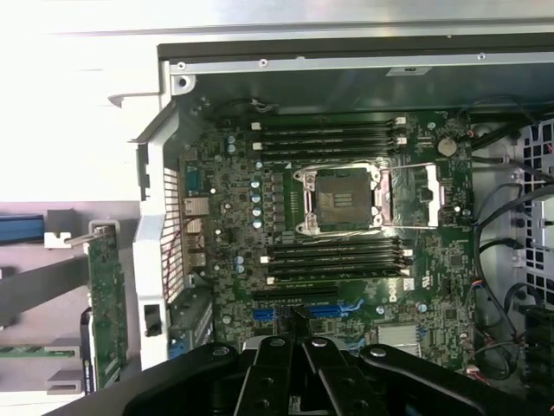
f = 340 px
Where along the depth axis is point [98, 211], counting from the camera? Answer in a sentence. The depth of point [98, 211] is 14.5 inches.
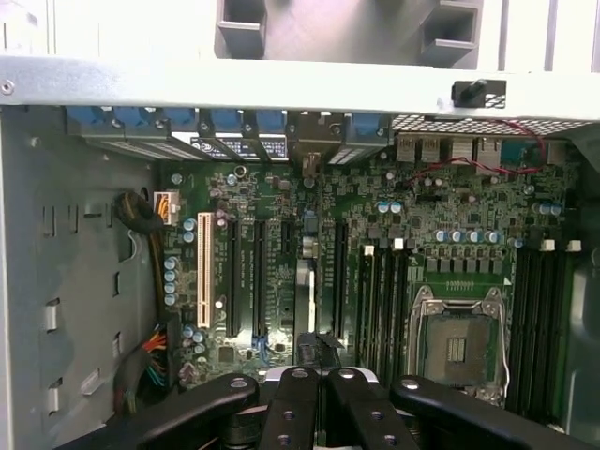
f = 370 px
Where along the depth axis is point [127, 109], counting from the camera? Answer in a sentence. The depth of point [127, 109] is 6.1 inches.
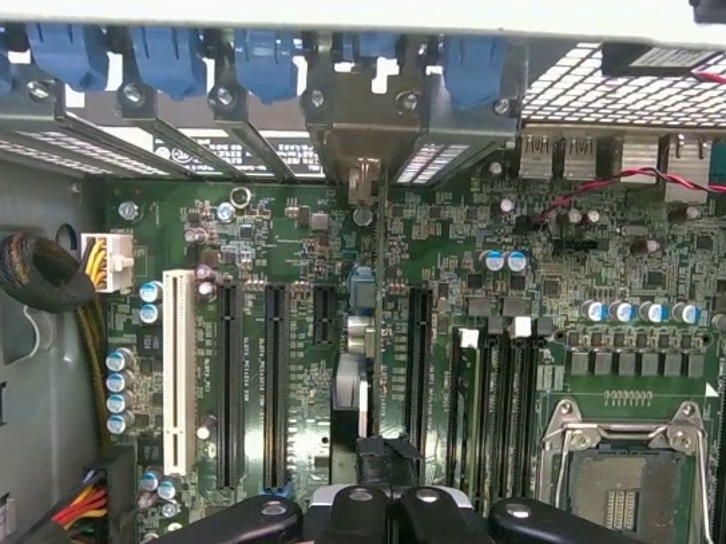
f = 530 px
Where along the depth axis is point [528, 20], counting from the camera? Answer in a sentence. The depth of point [528, 20] is 3.0 inches.
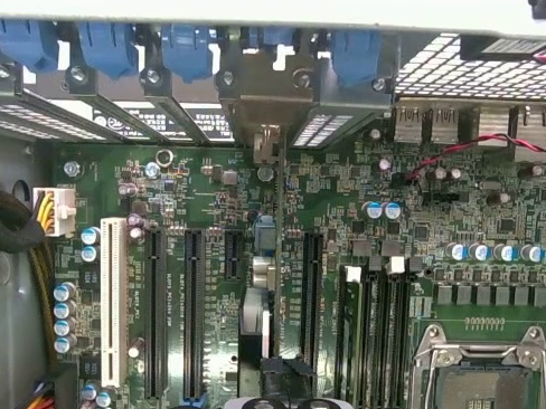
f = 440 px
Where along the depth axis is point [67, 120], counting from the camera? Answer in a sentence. The depth of point [67, 120] is 6.5 inches.
